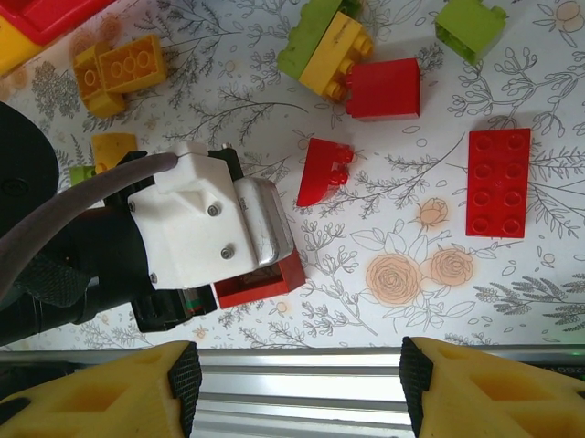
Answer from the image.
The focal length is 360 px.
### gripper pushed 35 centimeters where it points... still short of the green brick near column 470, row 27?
nope

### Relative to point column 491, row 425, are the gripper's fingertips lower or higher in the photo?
higher

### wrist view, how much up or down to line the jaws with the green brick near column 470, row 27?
up: 8.5 centimeters

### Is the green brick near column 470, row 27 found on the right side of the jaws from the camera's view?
yep

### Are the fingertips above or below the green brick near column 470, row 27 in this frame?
below

